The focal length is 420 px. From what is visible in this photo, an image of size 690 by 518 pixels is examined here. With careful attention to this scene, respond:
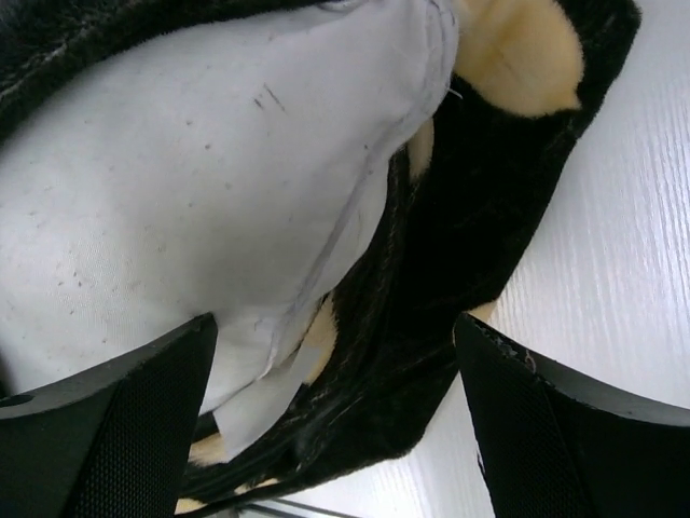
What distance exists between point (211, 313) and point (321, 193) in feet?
0.18

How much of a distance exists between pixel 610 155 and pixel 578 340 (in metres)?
0.10

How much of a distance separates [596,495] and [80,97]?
0.519 ft

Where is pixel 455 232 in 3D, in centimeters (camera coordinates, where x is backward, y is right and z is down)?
(-21.7, 5.5, -1.5)

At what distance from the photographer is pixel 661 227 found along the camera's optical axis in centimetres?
18.8

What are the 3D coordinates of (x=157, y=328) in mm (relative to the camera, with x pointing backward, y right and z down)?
(-139, -64, 22)

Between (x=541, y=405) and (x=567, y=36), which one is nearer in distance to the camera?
(x=541, y=405)

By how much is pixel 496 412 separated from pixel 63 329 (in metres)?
0.14

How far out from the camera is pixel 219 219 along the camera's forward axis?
12.7 centimetres

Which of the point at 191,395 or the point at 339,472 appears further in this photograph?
the point at 339,472

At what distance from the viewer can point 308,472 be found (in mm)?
334

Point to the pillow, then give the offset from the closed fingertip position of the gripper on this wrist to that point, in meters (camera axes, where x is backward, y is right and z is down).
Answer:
(194, 162), offset (0.027, -0.041, -0.049)

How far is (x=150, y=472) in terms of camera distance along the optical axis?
3.76 inches

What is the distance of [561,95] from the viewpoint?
0.18 metres

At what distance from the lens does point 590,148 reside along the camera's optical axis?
0.19 m

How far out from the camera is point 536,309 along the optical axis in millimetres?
228

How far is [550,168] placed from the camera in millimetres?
198

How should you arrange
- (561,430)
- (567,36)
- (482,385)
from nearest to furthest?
(561,430)
(482,385)
(567,36)
